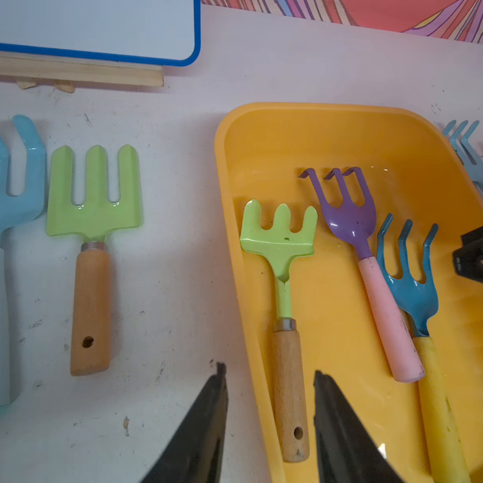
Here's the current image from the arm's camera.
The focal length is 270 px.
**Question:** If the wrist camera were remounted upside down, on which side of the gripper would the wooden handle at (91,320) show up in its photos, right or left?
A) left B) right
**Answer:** B) right

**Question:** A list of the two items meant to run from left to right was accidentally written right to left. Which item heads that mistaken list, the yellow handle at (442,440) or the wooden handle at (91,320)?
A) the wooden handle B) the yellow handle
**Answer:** B) the yellow handle

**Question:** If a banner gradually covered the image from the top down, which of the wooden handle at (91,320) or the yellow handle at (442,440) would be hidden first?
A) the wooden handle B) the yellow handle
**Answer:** A) the wooden handle

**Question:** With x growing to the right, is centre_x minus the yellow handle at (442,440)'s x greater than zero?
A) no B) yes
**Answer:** A) no

